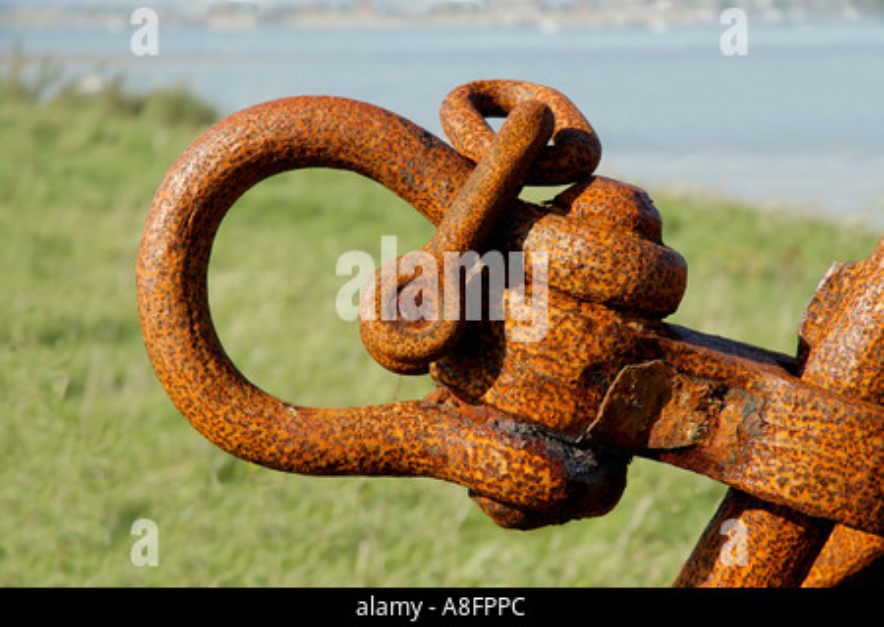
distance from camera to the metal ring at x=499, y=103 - 105.5 cm.
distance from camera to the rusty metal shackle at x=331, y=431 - 96.4 cm.
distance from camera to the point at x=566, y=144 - 99.2 cm.
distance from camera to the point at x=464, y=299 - 94.1 cm.
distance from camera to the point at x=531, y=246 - 95.5 cm.
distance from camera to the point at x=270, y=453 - 96.4 cm.
